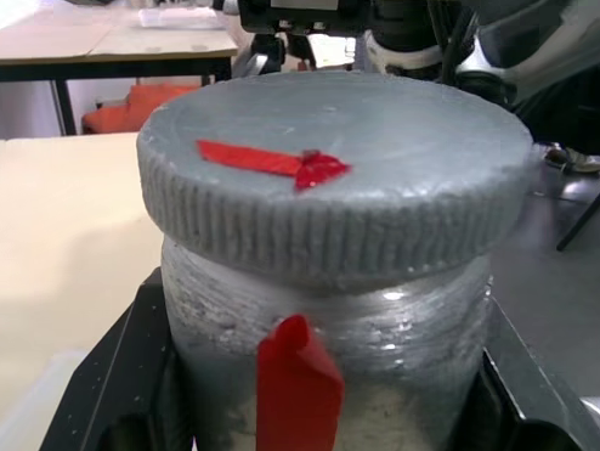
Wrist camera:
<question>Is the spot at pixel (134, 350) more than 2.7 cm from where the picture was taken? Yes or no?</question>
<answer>Yes.</answer>
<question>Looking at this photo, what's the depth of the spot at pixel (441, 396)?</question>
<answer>6.2 cm.</answer>
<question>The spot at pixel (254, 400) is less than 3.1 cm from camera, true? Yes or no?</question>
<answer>No.</answer>
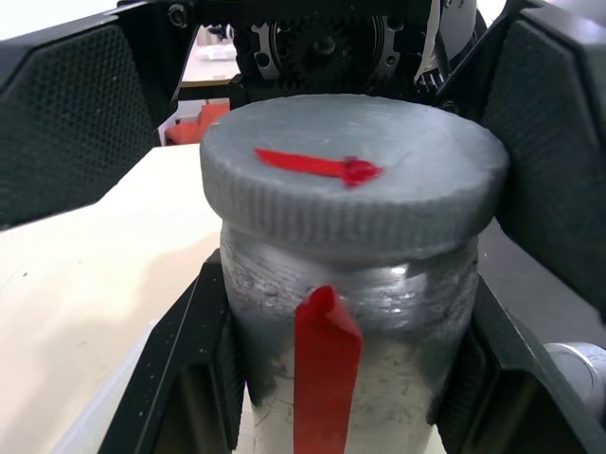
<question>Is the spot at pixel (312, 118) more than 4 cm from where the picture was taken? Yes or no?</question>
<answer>Yes.</answer>
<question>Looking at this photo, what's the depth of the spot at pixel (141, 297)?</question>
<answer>33.4 cm.</answer>
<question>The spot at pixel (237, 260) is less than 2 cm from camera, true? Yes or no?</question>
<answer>No.</answer>
